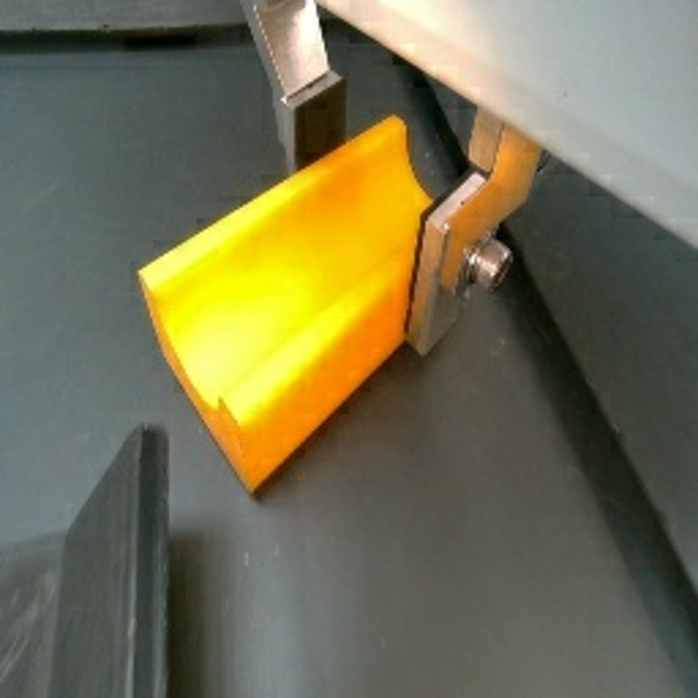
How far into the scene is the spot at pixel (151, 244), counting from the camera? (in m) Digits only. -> 0.162
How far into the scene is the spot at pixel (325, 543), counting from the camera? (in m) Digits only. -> 0.114
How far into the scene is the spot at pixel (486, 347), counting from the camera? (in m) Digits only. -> 0.149
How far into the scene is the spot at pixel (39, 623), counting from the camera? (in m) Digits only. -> 0.094
